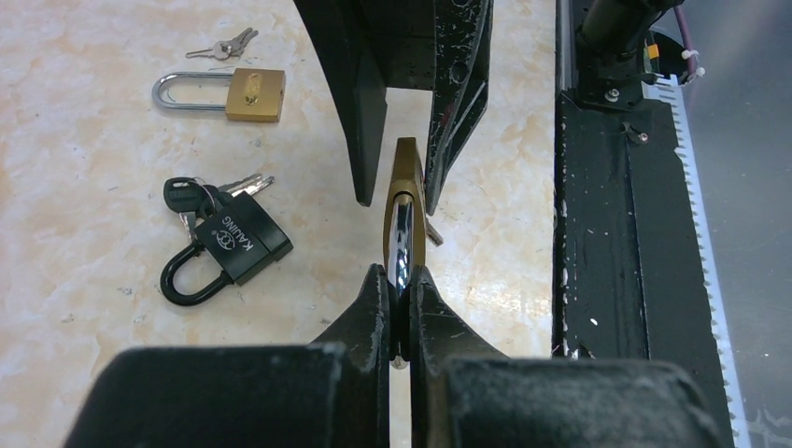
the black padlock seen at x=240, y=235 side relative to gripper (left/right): left
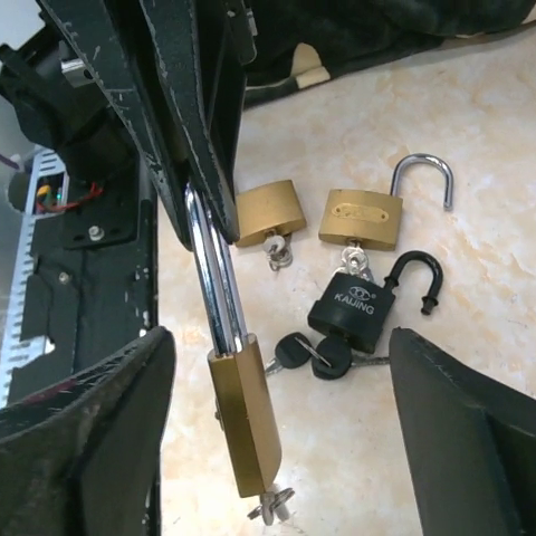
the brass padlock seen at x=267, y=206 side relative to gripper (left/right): left
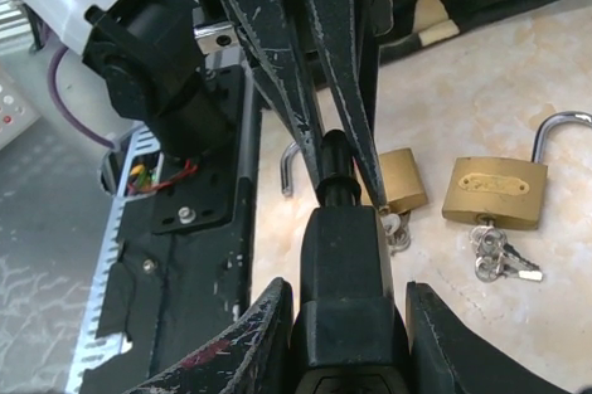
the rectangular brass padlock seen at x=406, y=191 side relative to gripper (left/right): right
